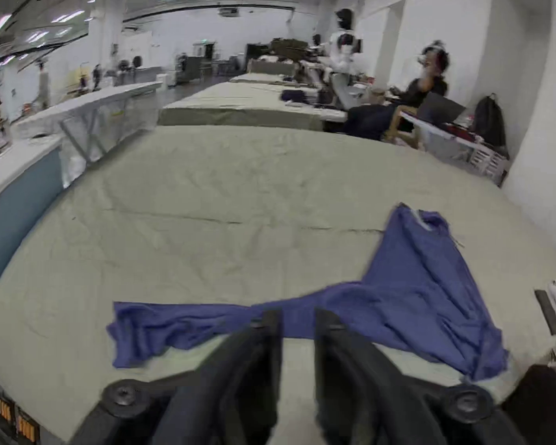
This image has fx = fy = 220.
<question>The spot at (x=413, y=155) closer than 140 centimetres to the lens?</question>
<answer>yep</answer>
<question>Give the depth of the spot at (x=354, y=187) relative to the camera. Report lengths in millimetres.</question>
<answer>The spot at (x=354, y=187) sits about 640 millimetres away.</answer>
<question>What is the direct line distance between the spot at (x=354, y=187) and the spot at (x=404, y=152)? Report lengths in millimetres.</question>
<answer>585 millimetres</answer>
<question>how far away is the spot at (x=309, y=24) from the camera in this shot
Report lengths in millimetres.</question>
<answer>About 5638 millimetres from the camera.</answer>
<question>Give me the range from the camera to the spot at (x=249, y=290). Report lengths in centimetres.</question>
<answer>It's about 35.7 centimetres away.</answer>
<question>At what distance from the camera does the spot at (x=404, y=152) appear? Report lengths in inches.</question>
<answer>It's 38.6 inches away.</answer>
